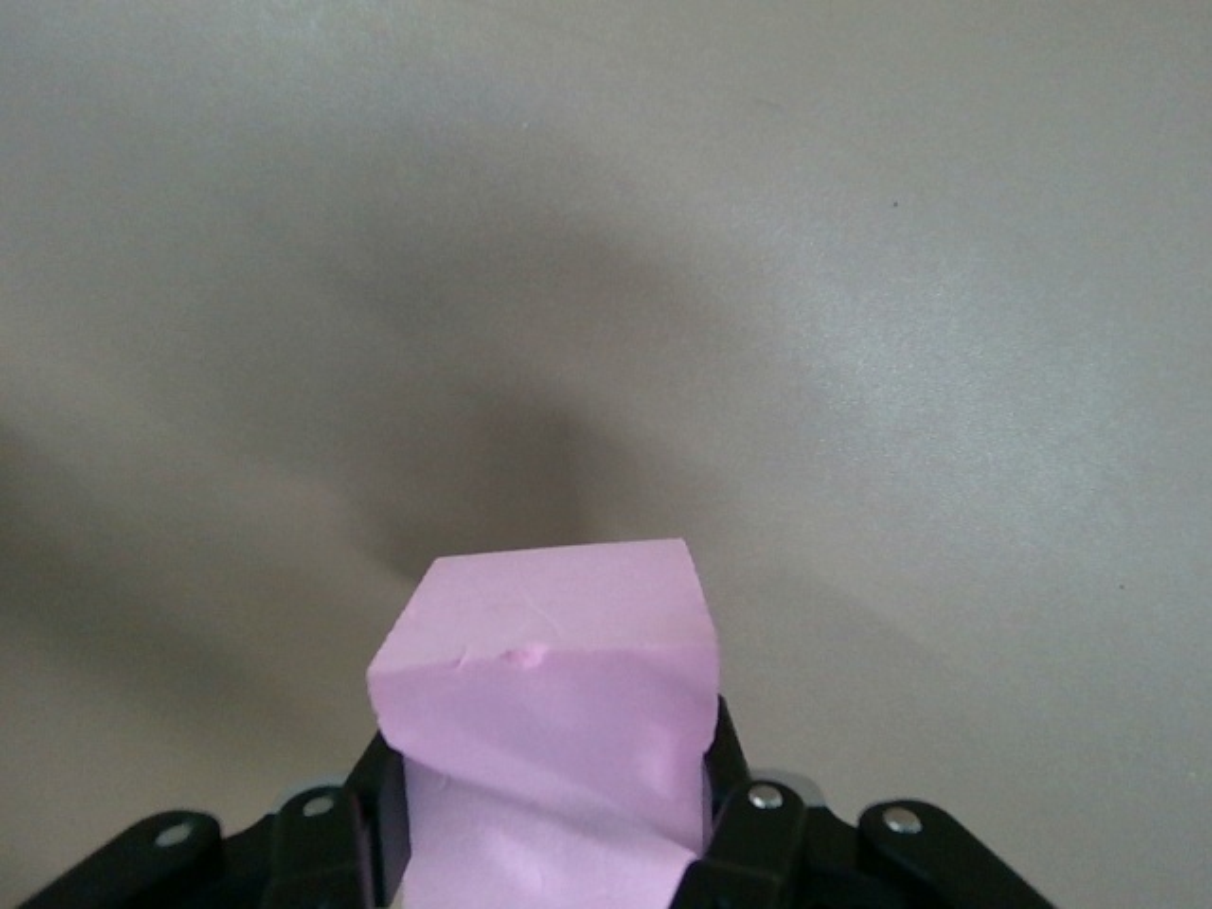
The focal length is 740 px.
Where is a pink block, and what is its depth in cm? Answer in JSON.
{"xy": [544, 680], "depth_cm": 12.2}
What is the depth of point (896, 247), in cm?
22.9
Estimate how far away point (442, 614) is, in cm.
14.1
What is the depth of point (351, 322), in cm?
25.7
